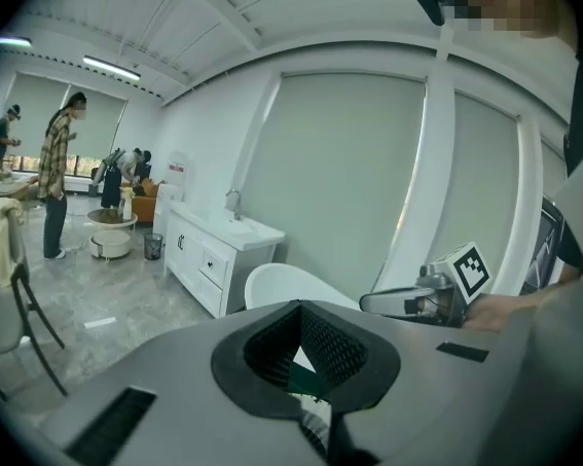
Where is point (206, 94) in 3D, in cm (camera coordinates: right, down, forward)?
(-155.7, -245.8, 199.7)

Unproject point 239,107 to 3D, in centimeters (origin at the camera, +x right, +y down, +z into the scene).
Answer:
(-67.1, -156.1, 156.7)

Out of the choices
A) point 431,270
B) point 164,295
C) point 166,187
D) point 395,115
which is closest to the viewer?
point 431,270

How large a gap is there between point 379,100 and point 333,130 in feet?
1.784

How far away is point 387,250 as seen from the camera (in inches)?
42.91

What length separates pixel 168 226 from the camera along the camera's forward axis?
1.335 meters

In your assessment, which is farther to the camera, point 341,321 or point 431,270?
point 431,270

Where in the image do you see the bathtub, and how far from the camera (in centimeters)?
[275,283], 98.3 centimeters

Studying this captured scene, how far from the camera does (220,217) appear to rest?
1.492m

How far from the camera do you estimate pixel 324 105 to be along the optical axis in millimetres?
1266

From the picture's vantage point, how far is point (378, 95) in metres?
1.026

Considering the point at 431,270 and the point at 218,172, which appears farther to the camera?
the point at 218,172

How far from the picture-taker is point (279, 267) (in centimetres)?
105.3

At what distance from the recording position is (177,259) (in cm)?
126.5

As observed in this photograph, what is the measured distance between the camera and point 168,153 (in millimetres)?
2532

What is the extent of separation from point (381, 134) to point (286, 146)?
0.916m

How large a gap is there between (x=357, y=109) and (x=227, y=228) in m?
1.590

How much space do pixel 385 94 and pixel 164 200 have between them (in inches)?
116.28
